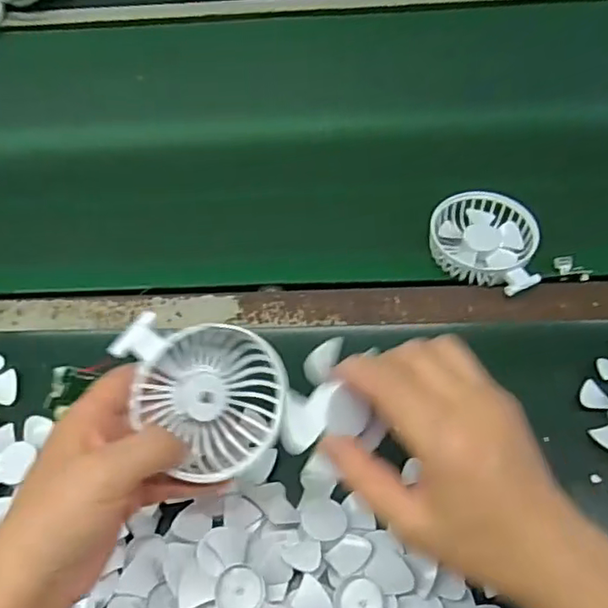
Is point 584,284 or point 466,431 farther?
point 584,284

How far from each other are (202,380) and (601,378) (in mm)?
315

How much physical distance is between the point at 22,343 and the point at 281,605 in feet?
1.02

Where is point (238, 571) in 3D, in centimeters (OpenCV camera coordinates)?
(-4.4, 17.8, 39.1)

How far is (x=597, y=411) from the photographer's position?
1.489ft

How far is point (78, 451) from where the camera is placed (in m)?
0.30

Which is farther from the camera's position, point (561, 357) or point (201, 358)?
point (561, 357)

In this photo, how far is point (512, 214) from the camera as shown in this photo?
21.45 inches

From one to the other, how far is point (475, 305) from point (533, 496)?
263 mm

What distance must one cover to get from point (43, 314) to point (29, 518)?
294 millimetres

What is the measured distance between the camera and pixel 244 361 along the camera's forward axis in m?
0.37

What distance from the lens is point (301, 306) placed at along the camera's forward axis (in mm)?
520

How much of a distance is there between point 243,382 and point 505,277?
0.843 feet

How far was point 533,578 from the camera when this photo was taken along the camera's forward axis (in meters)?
0.26

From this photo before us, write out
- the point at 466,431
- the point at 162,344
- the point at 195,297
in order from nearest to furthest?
the point at 466,431 → the point at 162,344 → the point at 195,297

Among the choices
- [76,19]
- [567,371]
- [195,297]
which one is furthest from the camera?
[76,19]

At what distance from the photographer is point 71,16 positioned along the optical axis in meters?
0.81

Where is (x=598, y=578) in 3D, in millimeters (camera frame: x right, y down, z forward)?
(134, 125, 268)

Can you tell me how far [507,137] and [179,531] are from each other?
83.3 centimetres

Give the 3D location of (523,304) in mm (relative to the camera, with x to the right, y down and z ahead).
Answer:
(188, 0, 505)

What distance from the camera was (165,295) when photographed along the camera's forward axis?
54.2cm

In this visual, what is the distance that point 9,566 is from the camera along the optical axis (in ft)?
0.88

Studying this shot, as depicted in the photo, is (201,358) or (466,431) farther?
(201,358)
